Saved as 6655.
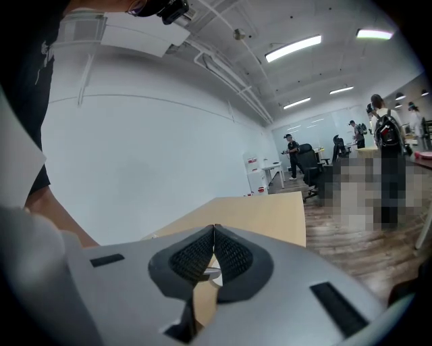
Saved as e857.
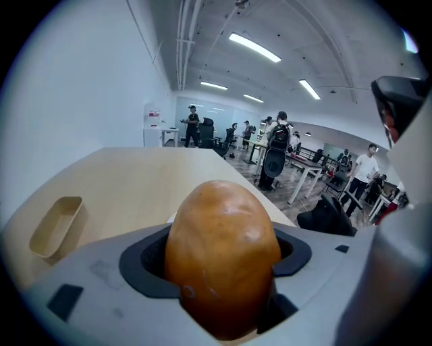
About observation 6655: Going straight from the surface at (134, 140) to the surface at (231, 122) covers 188.2 centimetres.
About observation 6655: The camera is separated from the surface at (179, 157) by 102.7 centimetres.
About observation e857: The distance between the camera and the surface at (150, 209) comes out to 21.1 centimetres.
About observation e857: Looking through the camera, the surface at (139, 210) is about 19.8 centimetres away.
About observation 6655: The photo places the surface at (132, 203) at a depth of 64.0 centimetres.
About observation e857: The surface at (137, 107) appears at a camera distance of 107.4 centimetres.
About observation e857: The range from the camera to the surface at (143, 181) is 30.5 centimetres.
